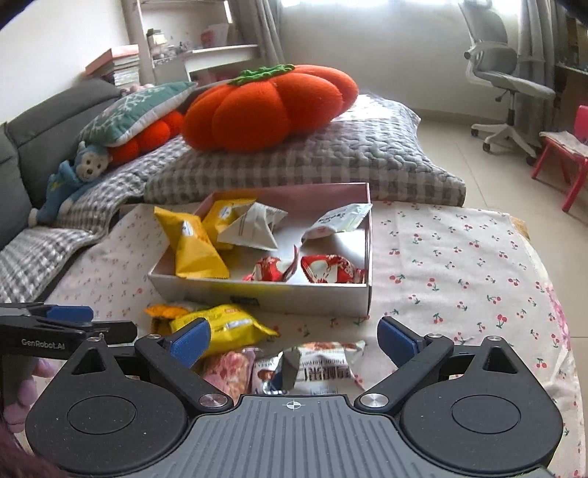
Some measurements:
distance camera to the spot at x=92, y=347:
68 millimetres
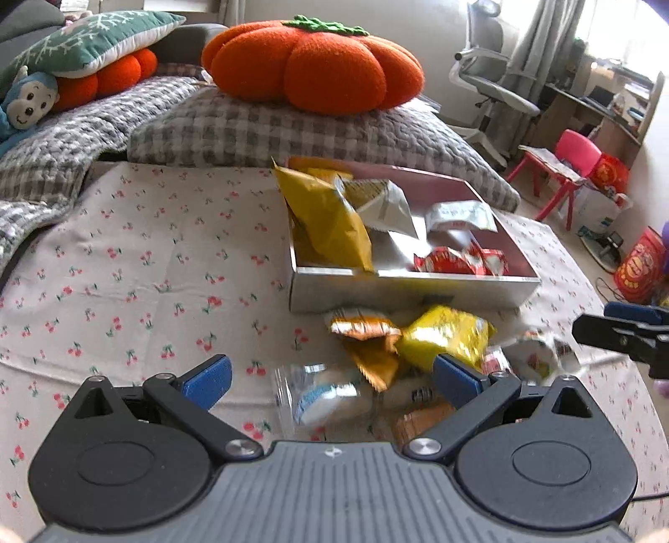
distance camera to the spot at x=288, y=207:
256 millimetres
